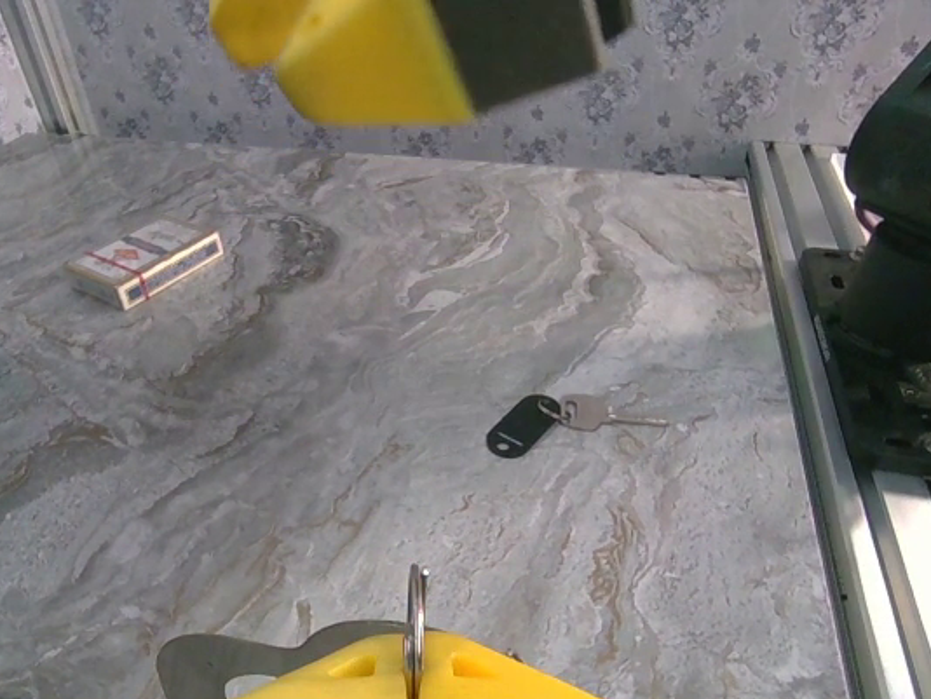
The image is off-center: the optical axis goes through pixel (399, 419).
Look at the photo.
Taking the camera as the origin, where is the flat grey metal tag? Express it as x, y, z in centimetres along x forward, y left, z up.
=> (25.5, 6.5, -9.2)
